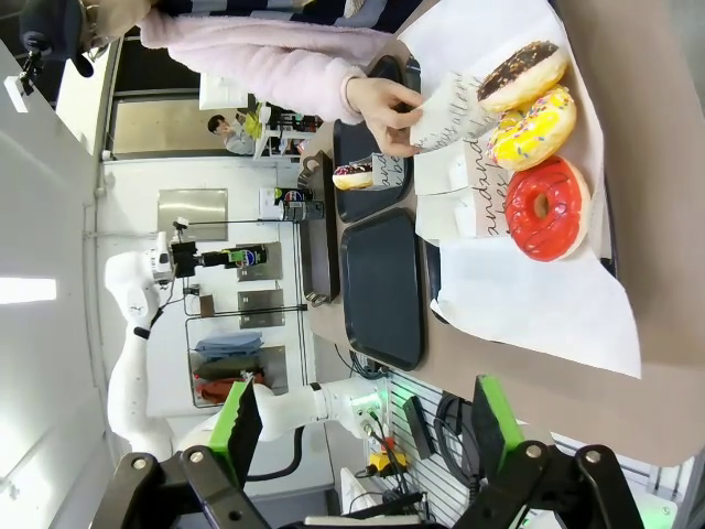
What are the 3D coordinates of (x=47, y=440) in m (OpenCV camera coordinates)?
(-2.047, 1.118, 2.045)

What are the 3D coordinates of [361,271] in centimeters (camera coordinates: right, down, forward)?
(2.8, -1.0, 74.6)

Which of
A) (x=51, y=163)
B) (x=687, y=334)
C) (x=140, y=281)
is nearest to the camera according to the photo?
(x=687, y=334)

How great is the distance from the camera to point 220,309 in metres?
3.391

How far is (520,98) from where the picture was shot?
298 mm

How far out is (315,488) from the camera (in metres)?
3.369

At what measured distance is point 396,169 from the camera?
597 millimetres

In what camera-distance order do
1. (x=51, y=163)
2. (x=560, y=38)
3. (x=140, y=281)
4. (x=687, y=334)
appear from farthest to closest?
1. (x=51, y=163)
2. (x=140, y=281)
3. (x=560, y=38)
4. (x=687, y=334)

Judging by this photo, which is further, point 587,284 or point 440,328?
point 440,328

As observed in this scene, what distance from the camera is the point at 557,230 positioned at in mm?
292

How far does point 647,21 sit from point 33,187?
3146 mm

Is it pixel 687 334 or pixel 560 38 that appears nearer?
pixel 687 334

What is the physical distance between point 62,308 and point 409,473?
281.2 centimetres

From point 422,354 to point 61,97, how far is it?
3939 millimetres

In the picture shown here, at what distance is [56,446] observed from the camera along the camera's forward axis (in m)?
2.129

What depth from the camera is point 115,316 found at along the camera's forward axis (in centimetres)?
319.0

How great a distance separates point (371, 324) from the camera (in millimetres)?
721

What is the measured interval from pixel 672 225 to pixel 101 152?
4.023 meters

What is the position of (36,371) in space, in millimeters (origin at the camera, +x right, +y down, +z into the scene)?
(-2084, 638, 2081)

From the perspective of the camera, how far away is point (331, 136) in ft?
2.823

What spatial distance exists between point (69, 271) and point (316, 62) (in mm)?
3011

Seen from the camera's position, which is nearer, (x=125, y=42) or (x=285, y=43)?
(x=285, y=43)

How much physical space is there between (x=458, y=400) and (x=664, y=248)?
1.799 ft
